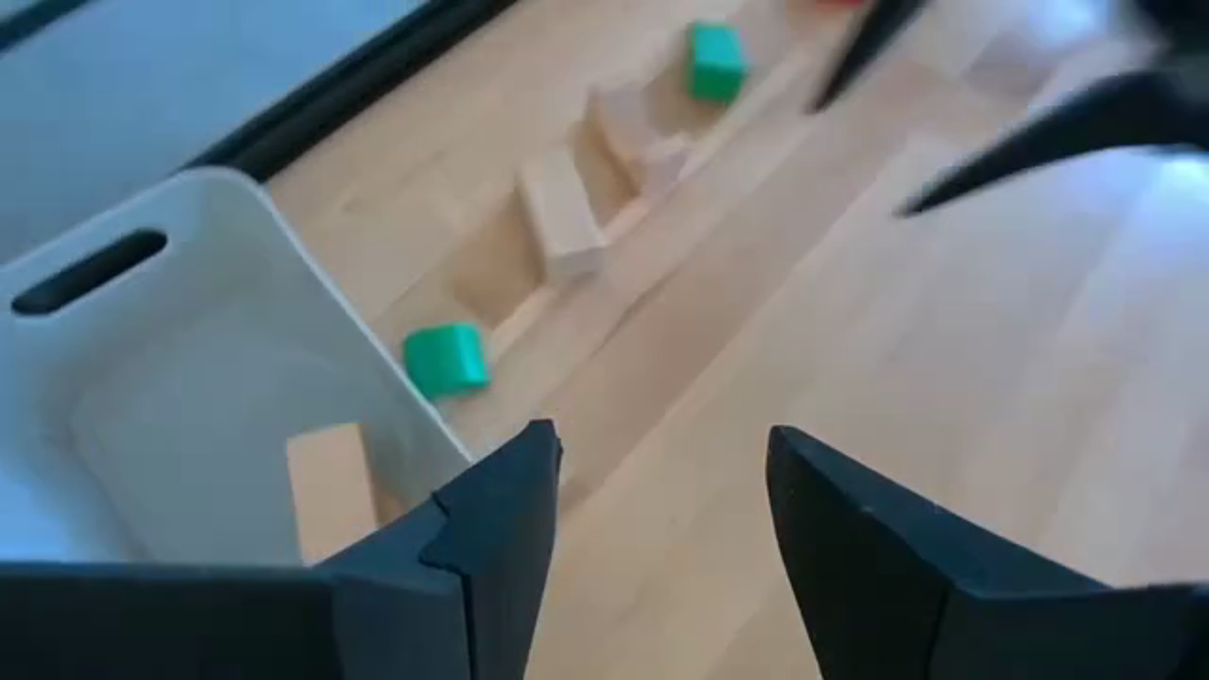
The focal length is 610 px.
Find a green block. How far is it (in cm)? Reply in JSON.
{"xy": [446, 367], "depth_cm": 29.3}
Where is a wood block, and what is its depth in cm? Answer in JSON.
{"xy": [569, 235], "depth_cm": 31.0}
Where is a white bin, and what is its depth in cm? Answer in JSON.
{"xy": [212, 356], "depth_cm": 29.1}
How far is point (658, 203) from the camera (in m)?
0.36
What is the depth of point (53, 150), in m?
0.32
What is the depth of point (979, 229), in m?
0.38
